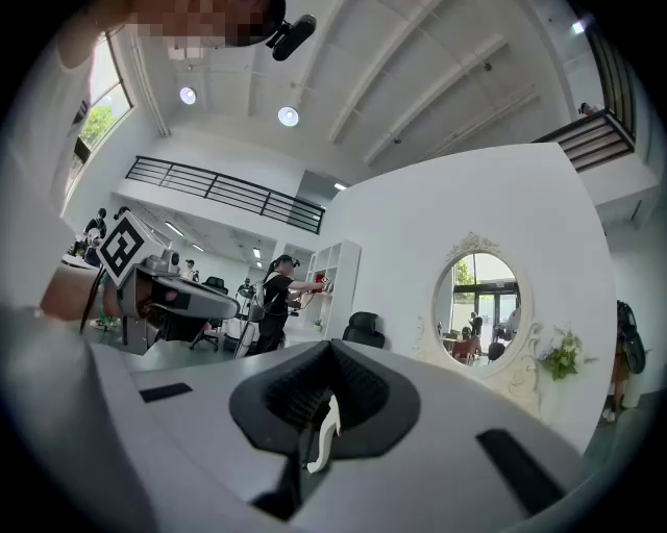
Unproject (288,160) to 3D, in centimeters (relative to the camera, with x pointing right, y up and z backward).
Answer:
(-146.1, 323.2, -435.0)

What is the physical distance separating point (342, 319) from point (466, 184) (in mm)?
1585

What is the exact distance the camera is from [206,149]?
10.492ft

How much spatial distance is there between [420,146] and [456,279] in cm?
528.8

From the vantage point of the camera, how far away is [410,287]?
1070 mm

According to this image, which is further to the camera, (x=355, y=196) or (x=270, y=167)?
(x=270, y=167)

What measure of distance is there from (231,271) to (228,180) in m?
3.54

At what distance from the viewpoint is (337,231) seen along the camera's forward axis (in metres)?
2.78

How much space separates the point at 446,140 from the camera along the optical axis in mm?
3299

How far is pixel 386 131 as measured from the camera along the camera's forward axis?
3.76m

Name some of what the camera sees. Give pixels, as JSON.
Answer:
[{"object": "mirror", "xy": [480, 306]}]

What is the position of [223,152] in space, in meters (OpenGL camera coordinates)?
(-3.193, 3.191, -3.413)

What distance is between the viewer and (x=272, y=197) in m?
3.86

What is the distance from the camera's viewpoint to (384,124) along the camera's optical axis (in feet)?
11.70

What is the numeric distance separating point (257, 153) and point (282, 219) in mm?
2378

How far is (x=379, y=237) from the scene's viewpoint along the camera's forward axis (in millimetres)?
1592

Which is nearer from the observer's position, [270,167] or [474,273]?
[474,273]

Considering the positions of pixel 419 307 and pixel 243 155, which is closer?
pixel 419 307
